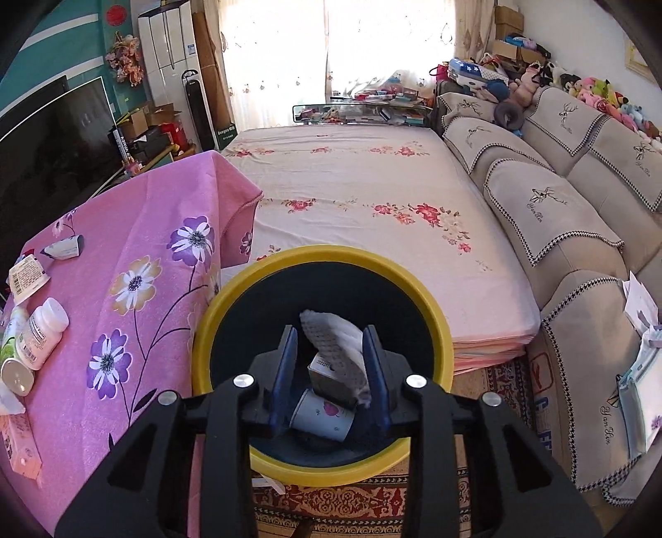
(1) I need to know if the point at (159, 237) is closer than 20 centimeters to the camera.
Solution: No
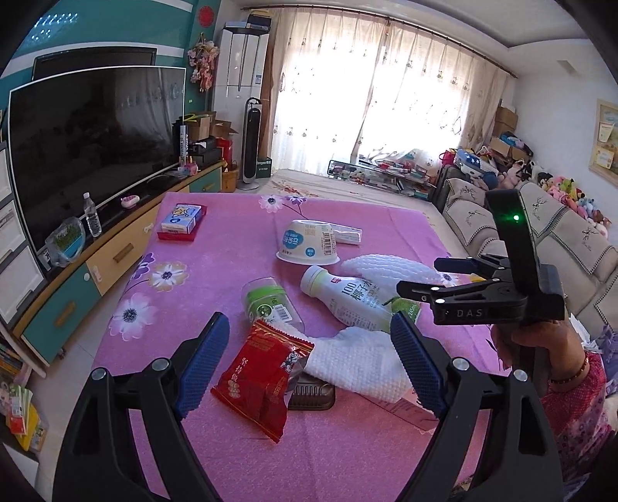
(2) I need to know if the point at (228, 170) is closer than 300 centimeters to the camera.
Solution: Yes
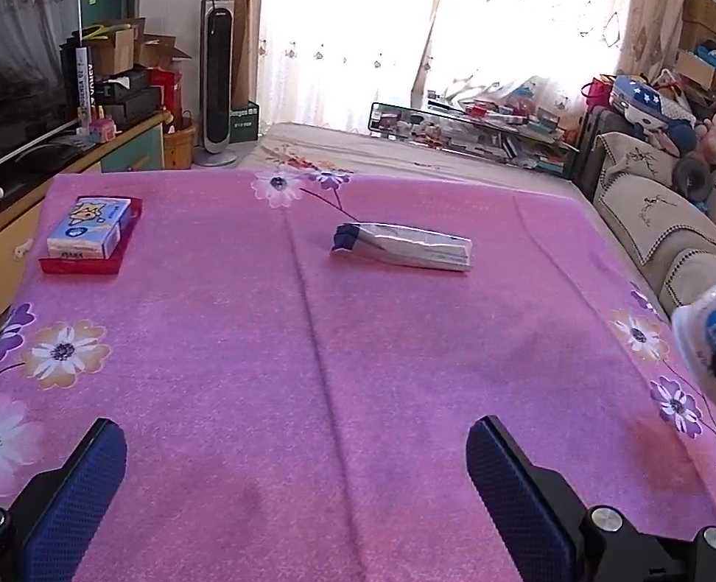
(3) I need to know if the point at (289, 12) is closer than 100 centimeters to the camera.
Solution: No
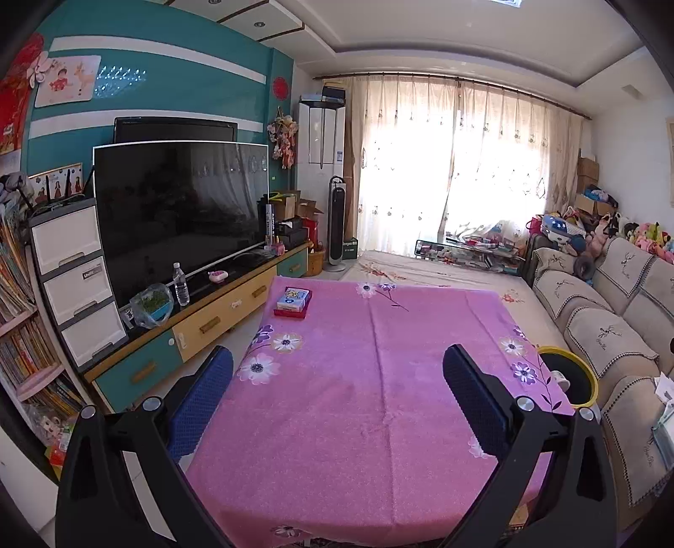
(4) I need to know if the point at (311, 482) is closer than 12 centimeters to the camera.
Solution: No
